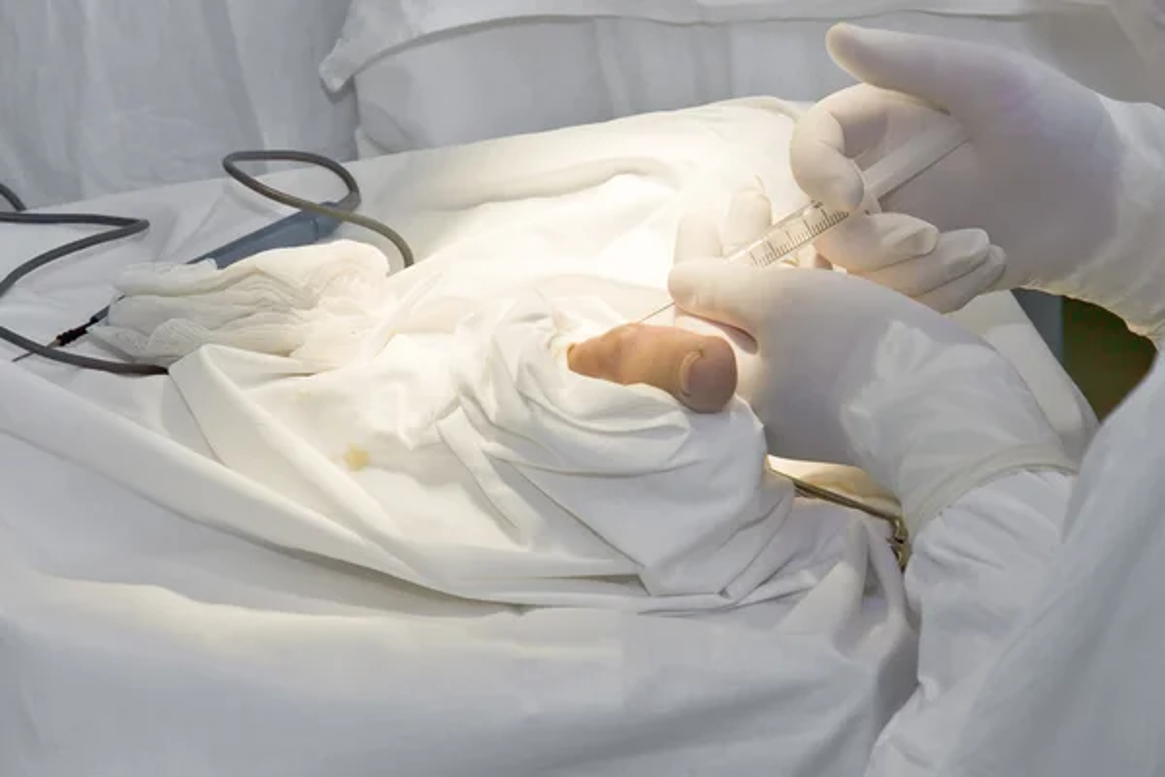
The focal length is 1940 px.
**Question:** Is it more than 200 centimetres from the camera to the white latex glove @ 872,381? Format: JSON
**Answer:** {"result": false}

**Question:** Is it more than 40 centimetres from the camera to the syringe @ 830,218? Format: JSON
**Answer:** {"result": true}

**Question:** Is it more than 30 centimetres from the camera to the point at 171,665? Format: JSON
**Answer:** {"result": true}

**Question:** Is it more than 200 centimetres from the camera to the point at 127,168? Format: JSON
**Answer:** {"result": false}

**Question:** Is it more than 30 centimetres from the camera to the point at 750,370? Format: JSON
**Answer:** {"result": true}

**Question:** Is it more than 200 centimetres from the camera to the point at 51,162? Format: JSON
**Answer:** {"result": false}

